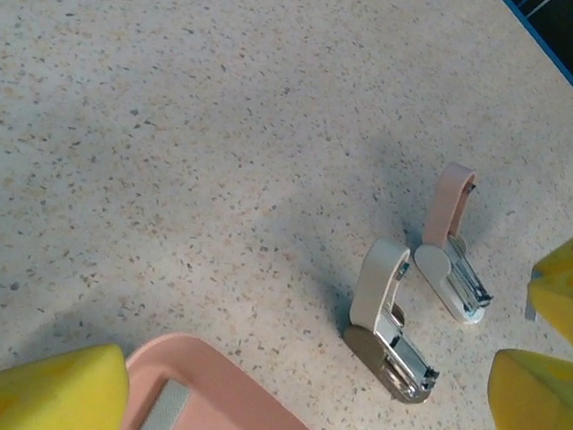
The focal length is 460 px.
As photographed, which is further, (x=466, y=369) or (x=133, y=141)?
(x=466, y=369)

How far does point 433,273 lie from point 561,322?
9.2 cm

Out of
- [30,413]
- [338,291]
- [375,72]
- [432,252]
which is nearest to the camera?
[30,413]

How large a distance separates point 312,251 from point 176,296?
0.285ft

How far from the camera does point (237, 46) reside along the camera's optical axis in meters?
0.310

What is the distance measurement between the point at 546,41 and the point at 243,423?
1.998 ft

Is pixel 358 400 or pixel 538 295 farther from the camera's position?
pixel 358 400

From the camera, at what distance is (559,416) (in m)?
0.069

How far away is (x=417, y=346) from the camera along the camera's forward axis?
0.283 meters

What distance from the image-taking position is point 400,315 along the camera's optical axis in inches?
10.01

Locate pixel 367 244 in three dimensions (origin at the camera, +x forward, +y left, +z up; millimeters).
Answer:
(296, -53, -19)

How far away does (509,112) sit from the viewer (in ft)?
1.468

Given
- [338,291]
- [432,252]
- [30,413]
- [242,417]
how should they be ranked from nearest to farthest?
[30,413], [242,417], [338,291], [432,252]

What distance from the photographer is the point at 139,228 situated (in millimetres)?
231

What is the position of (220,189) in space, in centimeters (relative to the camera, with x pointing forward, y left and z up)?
(26.1, 3.8, 1.5)

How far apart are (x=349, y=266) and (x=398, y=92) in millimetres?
172

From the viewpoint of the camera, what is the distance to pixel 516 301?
0.342m

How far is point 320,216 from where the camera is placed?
28.8cm

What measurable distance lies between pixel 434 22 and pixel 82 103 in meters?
0.356

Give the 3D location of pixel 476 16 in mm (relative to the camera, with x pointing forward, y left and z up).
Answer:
(497, -214, 223)

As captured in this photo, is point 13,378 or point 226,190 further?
point 226,190

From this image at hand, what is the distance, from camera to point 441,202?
27.1 centimetres

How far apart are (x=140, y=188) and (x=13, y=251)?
2.56 inches
